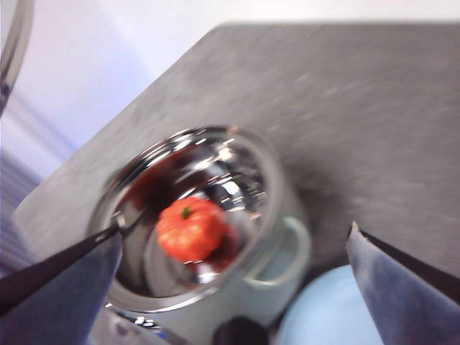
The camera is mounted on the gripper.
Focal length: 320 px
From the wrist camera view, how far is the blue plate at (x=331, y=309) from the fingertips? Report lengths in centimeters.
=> 8.0
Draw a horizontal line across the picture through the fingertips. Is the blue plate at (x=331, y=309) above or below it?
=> below
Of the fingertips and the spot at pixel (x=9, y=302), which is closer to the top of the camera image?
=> the fingertips
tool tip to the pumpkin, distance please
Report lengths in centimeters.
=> 23.5
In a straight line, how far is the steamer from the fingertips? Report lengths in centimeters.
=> 28.9
